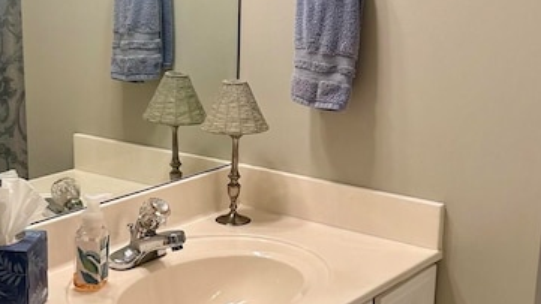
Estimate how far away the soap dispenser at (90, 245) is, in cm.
181.4
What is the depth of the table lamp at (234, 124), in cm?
215.8
